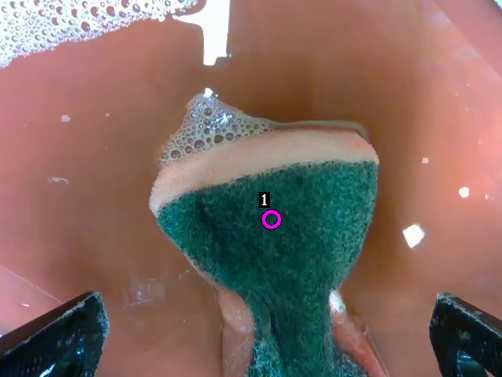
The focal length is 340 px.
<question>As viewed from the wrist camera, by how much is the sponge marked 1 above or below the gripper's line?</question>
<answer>Up: 3.4 cm</answer>
